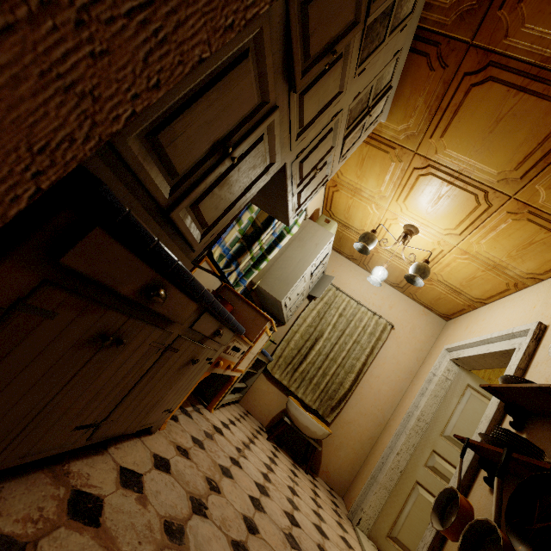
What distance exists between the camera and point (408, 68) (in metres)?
1.97

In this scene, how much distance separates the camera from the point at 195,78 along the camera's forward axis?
0.72 m

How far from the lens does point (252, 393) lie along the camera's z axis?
414 cm

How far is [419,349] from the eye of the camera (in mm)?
4184

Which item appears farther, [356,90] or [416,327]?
[416,327]

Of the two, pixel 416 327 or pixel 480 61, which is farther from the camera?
pixel 416 327

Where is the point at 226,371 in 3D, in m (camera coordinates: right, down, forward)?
(-0.41, 0.81, 2.33)

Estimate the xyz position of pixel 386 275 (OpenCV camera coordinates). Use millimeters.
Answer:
(1344, 5, 3346)

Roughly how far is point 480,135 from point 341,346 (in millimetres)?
3091

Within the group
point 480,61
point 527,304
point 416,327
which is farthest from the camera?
point 416,327

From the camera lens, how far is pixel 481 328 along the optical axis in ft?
10.3

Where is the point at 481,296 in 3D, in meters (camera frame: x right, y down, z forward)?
(2.50, 0.26, 3.34)

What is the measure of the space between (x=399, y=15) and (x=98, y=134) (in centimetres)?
181

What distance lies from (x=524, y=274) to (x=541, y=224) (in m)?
0.69

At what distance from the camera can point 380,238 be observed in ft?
12.3

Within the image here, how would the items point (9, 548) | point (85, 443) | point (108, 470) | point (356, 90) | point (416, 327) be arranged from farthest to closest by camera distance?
point (416, 327)
point (356, 90)
point (108, 470)
point (85, 443)
point (9, 548)

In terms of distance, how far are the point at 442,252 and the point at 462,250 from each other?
9.5 inches

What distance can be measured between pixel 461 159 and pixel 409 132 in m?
0.47

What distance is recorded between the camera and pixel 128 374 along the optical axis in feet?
3.30

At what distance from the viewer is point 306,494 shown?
2.68m

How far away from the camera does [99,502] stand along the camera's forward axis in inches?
38.9

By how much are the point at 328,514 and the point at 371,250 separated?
10.4 feet

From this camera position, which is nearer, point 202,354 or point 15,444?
point 15,444
